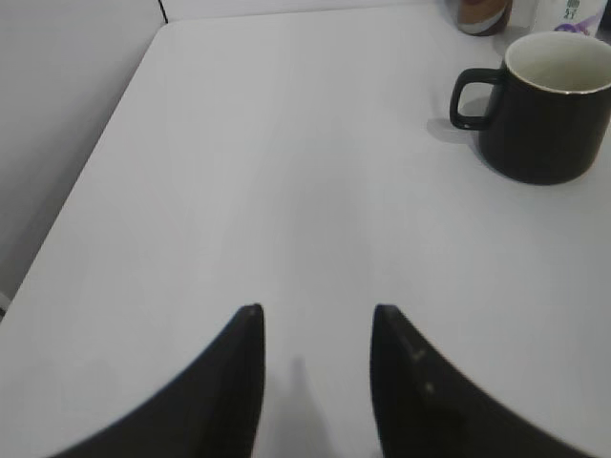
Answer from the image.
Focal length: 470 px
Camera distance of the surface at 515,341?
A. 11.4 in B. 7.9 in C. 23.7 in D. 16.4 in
A
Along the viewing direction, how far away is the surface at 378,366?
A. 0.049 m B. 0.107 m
B
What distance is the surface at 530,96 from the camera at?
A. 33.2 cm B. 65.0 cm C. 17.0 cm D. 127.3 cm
A
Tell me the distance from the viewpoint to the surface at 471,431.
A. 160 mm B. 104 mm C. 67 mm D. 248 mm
C
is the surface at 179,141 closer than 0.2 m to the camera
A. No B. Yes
A
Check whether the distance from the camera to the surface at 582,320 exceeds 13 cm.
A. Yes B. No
A
